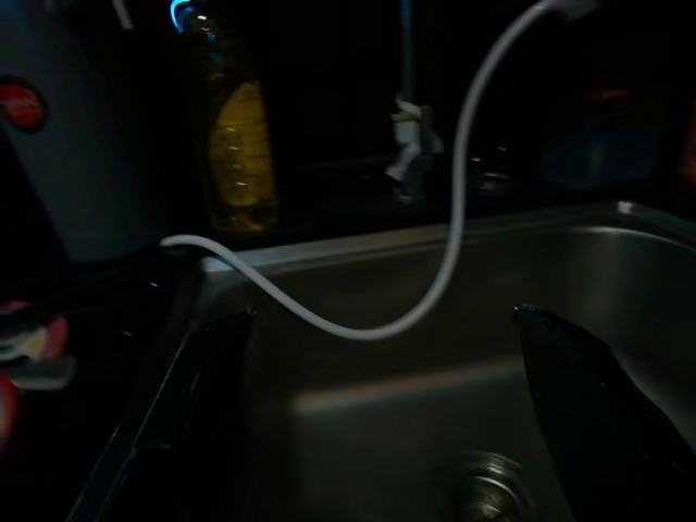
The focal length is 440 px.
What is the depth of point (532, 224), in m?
0.52
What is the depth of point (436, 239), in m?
0.51
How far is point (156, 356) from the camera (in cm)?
32.6
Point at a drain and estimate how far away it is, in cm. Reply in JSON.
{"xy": [480, 488], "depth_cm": 44.2}
